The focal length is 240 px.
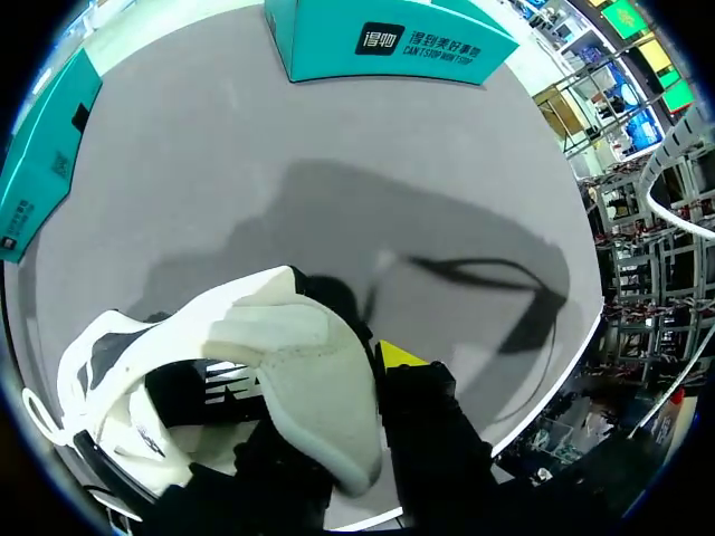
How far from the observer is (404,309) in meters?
0.236

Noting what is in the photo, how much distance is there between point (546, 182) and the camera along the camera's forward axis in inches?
13.62

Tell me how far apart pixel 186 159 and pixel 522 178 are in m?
0.490

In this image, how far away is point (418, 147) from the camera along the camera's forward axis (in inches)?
10.55

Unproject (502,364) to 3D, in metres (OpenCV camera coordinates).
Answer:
(0.198, 0.149, 0.262)

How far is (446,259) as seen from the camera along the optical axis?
255 mm

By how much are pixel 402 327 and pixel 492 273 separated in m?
0.142

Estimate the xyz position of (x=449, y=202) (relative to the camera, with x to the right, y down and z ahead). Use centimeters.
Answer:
(10.9, -6.7, 26.7)

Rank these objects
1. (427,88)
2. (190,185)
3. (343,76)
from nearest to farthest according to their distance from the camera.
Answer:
1. (190,185)
2. (343,76)
3. (427,88)

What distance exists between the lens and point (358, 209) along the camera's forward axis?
0.237m

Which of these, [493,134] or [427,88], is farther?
[493,134]

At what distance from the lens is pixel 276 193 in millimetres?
219

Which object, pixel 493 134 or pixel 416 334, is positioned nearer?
pixel 416 334

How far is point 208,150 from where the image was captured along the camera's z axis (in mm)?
204

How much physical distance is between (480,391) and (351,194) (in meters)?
0.296

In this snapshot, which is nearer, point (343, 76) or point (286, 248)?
point (286, 248)

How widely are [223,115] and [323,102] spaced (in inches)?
4.90

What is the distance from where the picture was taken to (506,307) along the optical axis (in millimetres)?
273

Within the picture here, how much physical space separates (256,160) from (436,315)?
255mm

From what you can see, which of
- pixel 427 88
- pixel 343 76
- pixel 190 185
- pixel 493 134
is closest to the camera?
pixel 190 185

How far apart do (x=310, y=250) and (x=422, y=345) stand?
0.503 ft

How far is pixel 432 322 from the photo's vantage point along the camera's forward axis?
0.793 ft

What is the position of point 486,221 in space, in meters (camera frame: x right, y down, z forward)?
(0.168, -0.048, 0.280)
